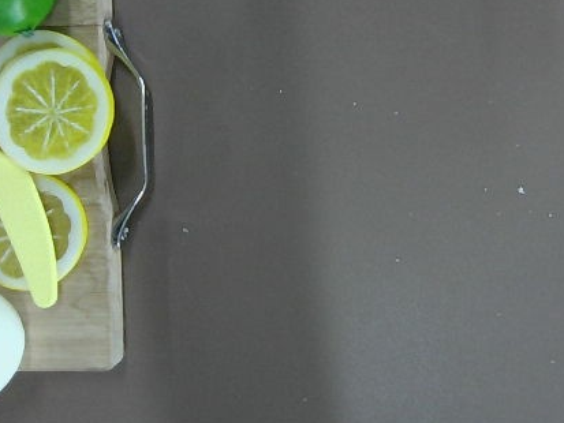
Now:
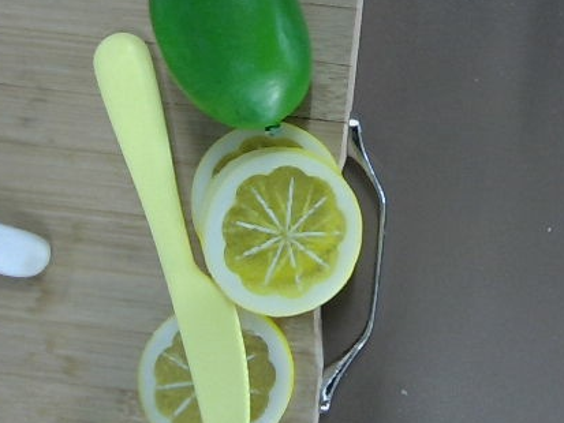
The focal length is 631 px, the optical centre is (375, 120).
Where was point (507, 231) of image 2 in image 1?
[248, 97]
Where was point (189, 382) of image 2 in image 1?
[6, 236]
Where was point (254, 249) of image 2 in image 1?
[32, 126]
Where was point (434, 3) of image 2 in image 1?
out of view
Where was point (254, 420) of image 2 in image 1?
[59, 258]
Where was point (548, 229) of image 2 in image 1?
[279, 92]
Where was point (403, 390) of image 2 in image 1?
[184, 229]
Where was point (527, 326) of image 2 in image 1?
[272, 168]
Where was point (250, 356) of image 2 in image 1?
[49, 211]
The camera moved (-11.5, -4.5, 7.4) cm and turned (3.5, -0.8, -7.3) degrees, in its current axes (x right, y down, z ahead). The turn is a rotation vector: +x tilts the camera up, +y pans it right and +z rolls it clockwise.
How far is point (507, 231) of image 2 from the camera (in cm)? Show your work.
In image 1: (248, 97)
Lens distortion: small
Corrected for the turn = (248, 97) rotated by (-3.5, 0.8, 7.3) degrees = (259, 120)
Disparity in x = 259 - 507 = -248 px
Pixels from centre = 259 - 375 = -116 px
Depth = (focal length * move right - pixels from centre * move ahead) / disparity = (631 * (-11.5) - (-116) * 7.4) / (-248) = (-7256.5 - (-858.4)) / (-248) = -6398.1 / (-248) = 25.8 cm
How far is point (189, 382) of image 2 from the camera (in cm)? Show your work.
In image 1: (6, 236)
Lens distortion: small
Corrected for the turn = (6, 236) rotated by (-3.5, 0.8, 7.3) degrees = (0, 227)
Disparity in x = 0 - 189 = -189 px
Pixels from centre = 0 - 375 = -375 px
Depth = (focal length * move right - pixels from centre * move ahead) / disparity = (631 * (-11.5) - (-375) * 7.4) / (-189) = (-7256.5 - (-2775)) / (-189) = -4481.5 / (-189) = 23.7 cm
